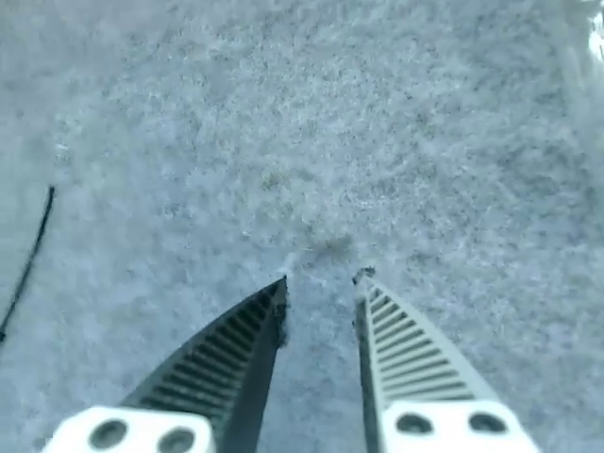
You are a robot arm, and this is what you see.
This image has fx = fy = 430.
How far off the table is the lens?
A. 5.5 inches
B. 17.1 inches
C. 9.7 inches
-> A. 5.5 inches
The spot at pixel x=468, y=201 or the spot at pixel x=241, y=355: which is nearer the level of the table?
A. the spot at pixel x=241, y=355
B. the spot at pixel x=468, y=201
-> B. the spot at pixel x=468, y=201
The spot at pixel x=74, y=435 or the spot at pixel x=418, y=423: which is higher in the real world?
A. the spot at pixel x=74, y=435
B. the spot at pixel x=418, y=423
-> A. the spot at pixel x=74, y=435
